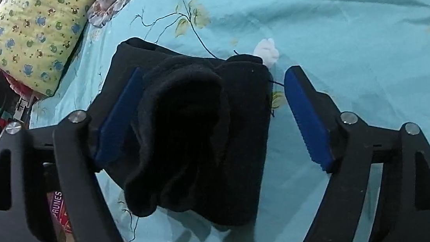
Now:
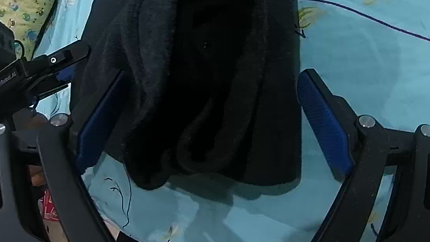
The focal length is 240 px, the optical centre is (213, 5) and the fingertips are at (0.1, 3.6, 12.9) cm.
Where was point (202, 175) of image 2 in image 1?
[181, 213]
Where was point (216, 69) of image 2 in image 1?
[188, 148]
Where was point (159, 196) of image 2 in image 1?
[159, 220]
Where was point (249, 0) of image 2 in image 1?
[216, 102]
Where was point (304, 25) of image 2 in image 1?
[275, 106]
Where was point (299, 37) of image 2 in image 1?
[270, 115]
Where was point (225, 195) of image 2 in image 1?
[205, 226]
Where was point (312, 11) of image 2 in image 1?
[281, 96]
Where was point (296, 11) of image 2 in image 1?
[271, 92]
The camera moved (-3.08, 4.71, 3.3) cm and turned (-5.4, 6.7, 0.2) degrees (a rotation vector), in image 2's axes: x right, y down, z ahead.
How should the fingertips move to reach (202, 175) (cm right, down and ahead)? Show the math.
Match in image 1: (181, 213)
Lens distortion: too large to triangulate
Estimated depth ≈ 13.6 cm
Right of the camera ≈ -0.7 cm
Down from the camera ≈ 11.8 cm
From the fingertips = (right, down, depth) - fingertips = (-0.7, 11.8, 13.6) - (0.1, 3.6, 12.9) = (-0.8, 8.2, 0.7) cm
Between the fingers? no
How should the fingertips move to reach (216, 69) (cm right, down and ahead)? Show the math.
Match in image 1: (188, 148)
Lens distortion: noticeable, but triangulation still works here
Corrected for the turn = (188, 148) rotated by (5.4, -6.7, -0.2) degrees = (162, 121)
Parallax in x = 162 - 216 = -54 px
Pixels from centre = 162 - 213 = -51 px
Depth = (focal length * move right - pixels from centre * move ahead) / parallax = (240 * (-3.08) - (-51) * 3.3) / (-54) = (-739.2 - (-168.3)) / (-54) = -570.9 / (-54) = 10.6 cm
Right of the camera = (x - centre x) * depth / focal length = (216 - 213) * 10.6 / 240 = 0.1 cm
Down from the camera = (y - centre y) * depth / focal length = (69 - 5) * 10.6 / 240 = 2.8 cm
From the fingertips = (right, down, depth) - fingertips = (0.1, 2.8, 10.6) - (0.1, 3.6, 12.9) = (0.0, -0.8, -2.3) cm
Between the fingers? maybe
